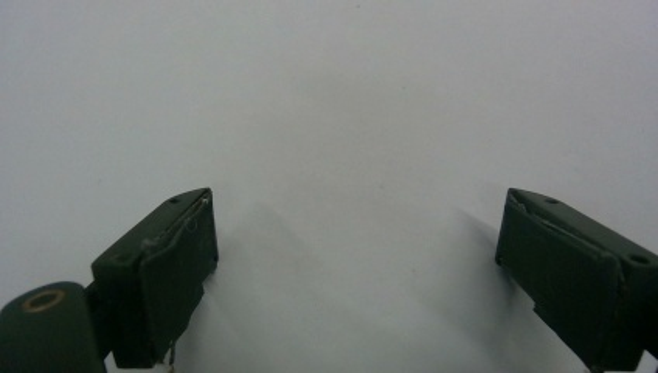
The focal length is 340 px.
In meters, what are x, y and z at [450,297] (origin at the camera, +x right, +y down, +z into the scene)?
(0.037, 0.033, 0.101)

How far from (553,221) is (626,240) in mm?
12

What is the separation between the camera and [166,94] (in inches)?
5.42

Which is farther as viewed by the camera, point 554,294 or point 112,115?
point 112,115

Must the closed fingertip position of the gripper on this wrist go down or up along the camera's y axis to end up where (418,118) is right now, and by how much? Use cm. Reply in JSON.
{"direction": "up", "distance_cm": 3.2}

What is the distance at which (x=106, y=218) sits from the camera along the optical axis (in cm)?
11.3

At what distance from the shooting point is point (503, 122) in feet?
0.42

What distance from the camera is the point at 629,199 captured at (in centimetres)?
11.4

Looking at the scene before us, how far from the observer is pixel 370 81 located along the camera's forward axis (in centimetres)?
13.9

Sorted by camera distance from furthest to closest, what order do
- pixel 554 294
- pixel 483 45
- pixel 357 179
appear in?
pixel 483 45 → pixel 357 179 → pixel 554 294

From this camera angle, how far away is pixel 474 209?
113mm

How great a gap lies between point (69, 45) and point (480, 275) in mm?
193

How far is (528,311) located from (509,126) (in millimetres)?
67

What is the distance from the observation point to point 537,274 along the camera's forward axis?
0.245 feet

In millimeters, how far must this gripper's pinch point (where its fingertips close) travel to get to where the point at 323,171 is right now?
18

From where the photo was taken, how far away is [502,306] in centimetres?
10.0

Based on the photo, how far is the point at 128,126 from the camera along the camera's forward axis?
130 mm

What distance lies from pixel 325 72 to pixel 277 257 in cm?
8.0

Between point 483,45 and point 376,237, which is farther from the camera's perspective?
point 483,45

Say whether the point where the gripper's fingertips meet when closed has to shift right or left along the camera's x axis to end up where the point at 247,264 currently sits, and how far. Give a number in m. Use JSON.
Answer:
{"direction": "left", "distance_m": 0.034}

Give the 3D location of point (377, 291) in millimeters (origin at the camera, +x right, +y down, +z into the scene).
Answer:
(15, 32, 102)

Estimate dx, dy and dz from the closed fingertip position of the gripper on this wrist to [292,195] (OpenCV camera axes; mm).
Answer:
(-21, -3, 4)

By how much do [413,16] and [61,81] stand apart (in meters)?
0.16

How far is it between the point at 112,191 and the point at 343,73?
0.324ft

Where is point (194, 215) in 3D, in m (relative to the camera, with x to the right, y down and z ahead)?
(-0.030, 0.007, 0.077)

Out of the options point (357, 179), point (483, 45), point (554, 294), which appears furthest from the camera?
point (483, 45)

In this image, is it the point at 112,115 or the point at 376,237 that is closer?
the point at 376,237
